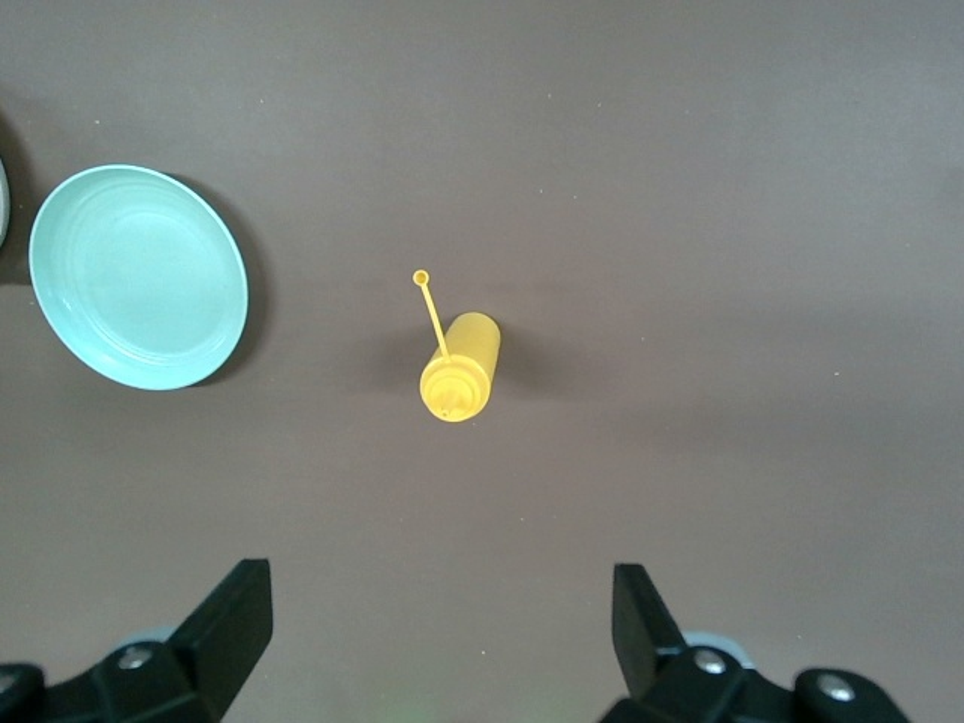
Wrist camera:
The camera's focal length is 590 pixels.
Find: distance between gripper tips and the yellow squeeze bottle located at <460, 369>.
22.3 cm.

